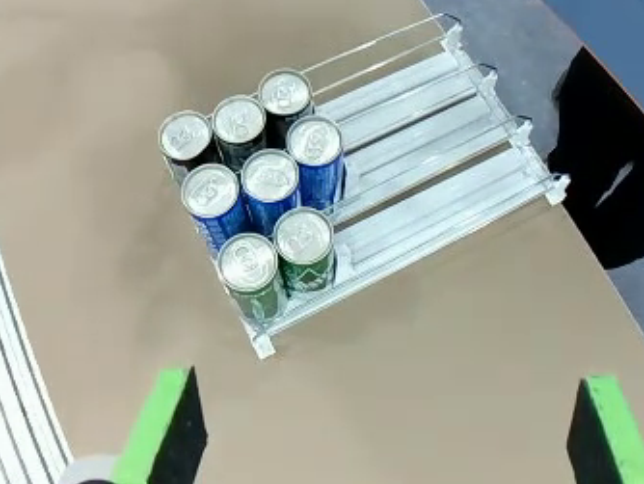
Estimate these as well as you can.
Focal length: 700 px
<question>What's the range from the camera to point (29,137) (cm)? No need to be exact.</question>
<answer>About 79 cm from the camera.</answer>
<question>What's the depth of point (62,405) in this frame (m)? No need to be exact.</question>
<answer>0.69 m from the camera.</answer>
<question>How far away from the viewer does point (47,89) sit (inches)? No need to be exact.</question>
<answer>The depth is 32 in.</answer>
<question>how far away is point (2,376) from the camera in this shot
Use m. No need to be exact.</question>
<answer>It's about 0.83 m away.</answer>
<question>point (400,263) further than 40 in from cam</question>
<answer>no</answer>
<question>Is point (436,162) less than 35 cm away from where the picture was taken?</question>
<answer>no</answer>
